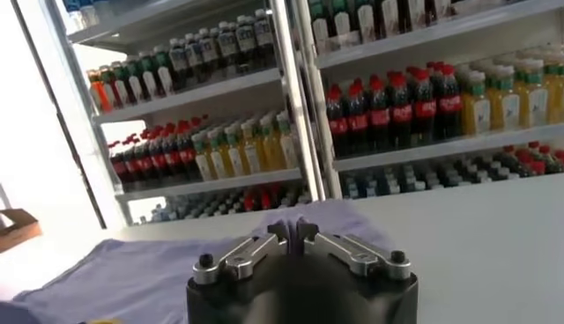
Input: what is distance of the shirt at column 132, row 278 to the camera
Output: 0.438 meters.
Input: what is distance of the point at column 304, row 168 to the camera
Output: 0.953 meters.
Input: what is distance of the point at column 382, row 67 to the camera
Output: 1.203 meters.
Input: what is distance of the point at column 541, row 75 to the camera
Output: 0.821 meters.
